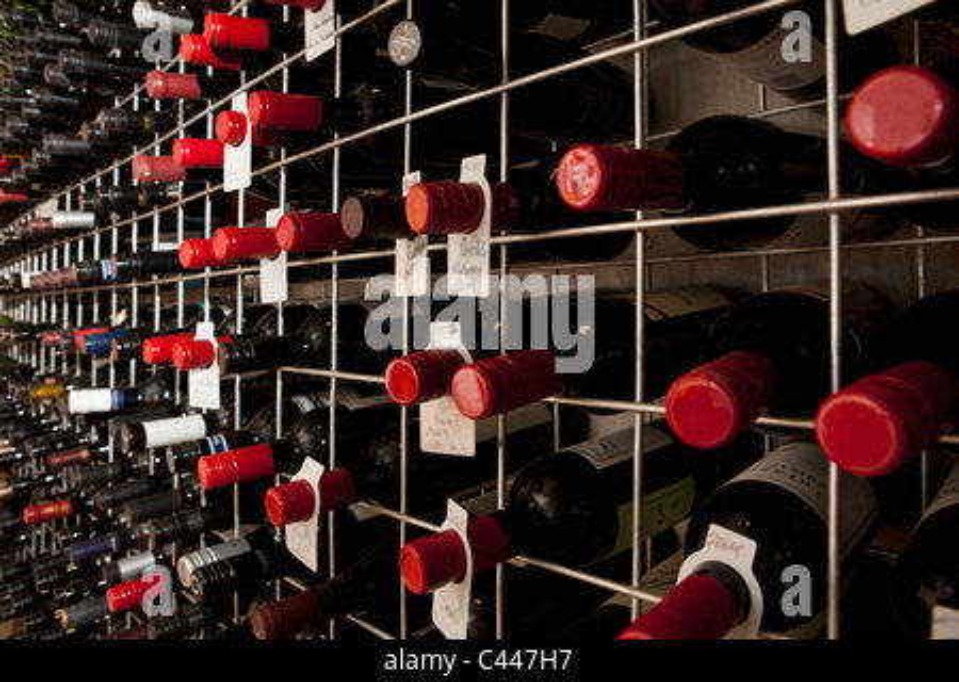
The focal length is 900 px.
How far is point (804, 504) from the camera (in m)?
0.472
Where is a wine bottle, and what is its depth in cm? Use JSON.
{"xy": [578, 506], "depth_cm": 55.2}
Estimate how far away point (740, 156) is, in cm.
52.6
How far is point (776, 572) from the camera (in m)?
0.467
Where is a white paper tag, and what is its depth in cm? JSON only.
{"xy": [454, 591], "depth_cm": 54.8}
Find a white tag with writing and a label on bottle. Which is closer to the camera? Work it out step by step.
White tag with writing: at (476, 241), depth ≈ 54.4 cm
Label on bottle: at (815, 489), depth ≈ 47.6 cm
Compare the depths: 47.6 < 54.4
Closer: label on bottle
